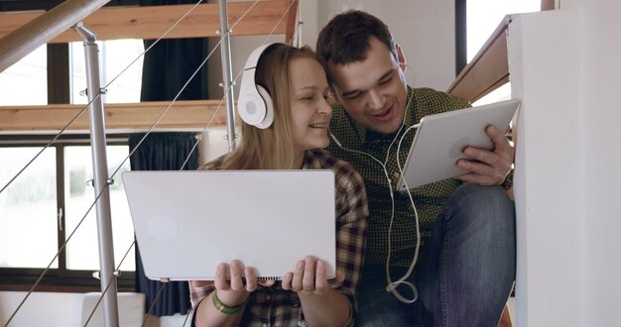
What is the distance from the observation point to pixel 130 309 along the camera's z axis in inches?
144

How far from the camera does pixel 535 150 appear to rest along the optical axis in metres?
0.73

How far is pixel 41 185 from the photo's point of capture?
3.96 meters

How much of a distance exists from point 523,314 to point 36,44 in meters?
0.73

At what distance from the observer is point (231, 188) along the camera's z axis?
2.57 ft

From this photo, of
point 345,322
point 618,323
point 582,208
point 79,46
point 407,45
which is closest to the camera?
point 618,323

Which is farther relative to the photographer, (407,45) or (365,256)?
(407,45)

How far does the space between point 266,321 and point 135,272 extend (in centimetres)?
309

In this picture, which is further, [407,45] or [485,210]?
[407,45]

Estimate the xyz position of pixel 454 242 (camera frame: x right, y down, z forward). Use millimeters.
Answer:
(235, 128, 894)

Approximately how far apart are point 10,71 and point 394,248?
368 cm

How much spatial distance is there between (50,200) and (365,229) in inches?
140

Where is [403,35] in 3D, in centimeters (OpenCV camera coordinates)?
(45, -62, 265)

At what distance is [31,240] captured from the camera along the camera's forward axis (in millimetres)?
3992

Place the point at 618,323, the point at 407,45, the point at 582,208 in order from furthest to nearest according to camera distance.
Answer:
the point at 407,45 > the point at 582,208 > the point at 618,323

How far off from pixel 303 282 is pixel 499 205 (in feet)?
1.04

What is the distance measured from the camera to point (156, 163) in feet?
11.9

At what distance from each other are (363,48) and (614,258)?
2.14 ft

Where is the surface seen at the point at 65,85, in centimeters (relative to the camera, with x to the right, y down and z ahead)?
(-169, -54, 379)

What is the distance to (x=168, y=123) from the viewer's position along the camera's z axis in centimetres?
283

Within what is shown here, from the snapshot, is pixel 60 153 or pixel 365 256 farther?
pixel 60 153

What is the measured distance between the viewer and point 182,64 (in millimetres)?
3432

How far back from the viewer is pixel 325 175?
0.78 meters
